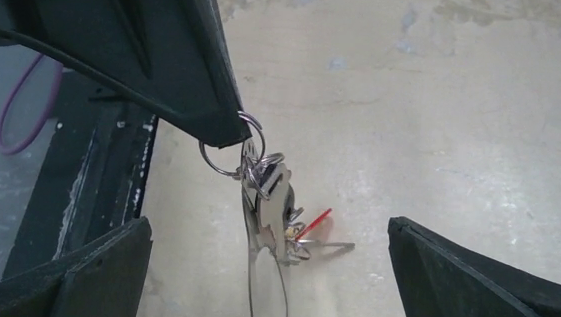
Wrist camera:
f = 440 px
Q: Depth to the spot at x=23, y=4, please.
[A] 0.192 m [B] 0.136 m
A: B
Q: Camera-to-spot at x=322, y=217 range?
[A] 0.351 m [B] 0.748 m
A: A
Q: Estimate the distance from the camera to the spot at x=103, y=22.
[A] 0.139 m [B] 0.206 m
A: A
Q: Camera distance of the spot at x=510, y=305?
[A] 0.038 m [B] 0.010 m [C] 0.019 m [D] 0.074 m
A: D
Q: How far back from the lens is the spot at x=514, y=71?
[A] 0.654 m [B] 0.389 m
A: B
